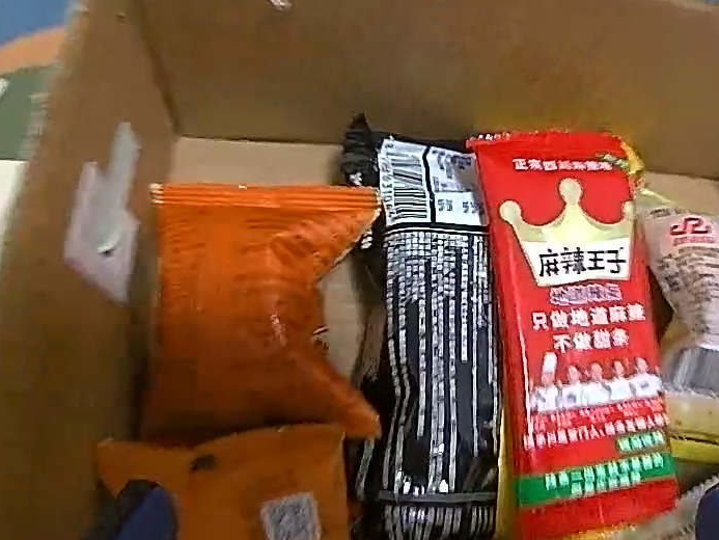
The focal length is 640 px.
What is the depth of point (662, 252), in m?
0.230
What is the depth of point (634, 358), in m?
0.204
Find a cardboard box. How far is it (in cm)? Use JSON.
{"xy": [236, 59], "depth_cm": 19.5}
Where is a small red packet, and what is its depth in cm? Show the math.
Location: (576, 312)
Opposite edges: (551, 132), (599, 528)
Size in the image = sqrt((599 - 551)^2 + (528 - 132)^2) = 399 px
Physical size: about 13.6 cm
Distance from the camera = focal length * physical size / size in the image = 640 * 13.6 / 399 = 21.8 cm
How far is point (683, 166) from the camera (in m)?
0.266
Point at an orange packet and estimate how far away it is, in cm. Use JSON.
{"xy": [242, 359], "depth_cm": 18.6}
